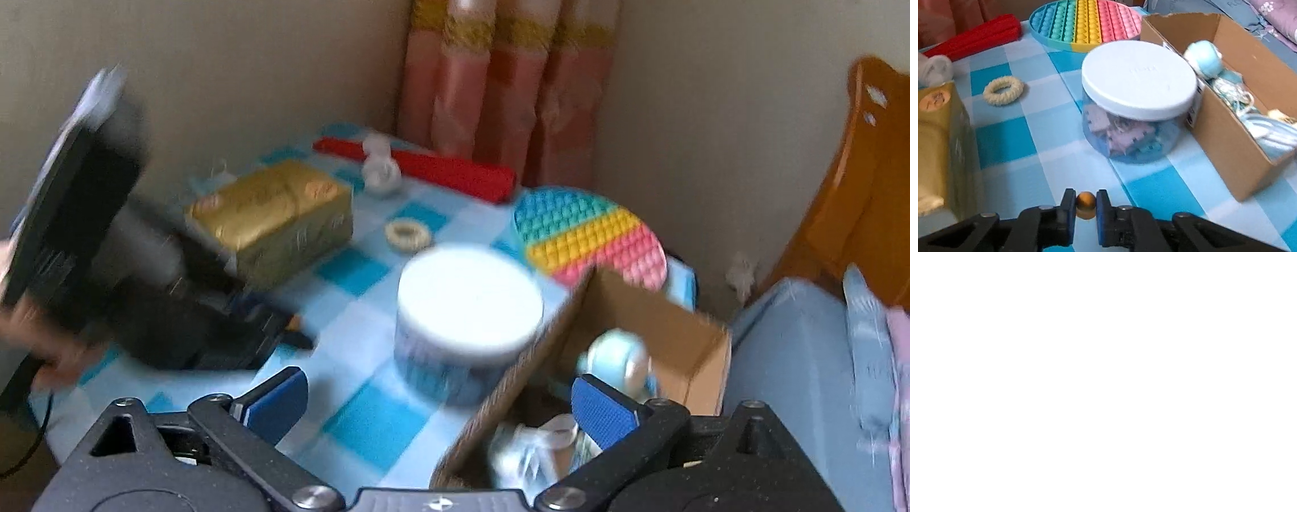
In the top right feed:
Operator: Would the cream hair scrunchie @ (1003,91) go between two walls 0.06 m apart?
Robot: yes
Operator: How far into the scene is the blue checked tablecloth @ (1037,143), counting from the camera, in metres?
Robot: 0.251 m
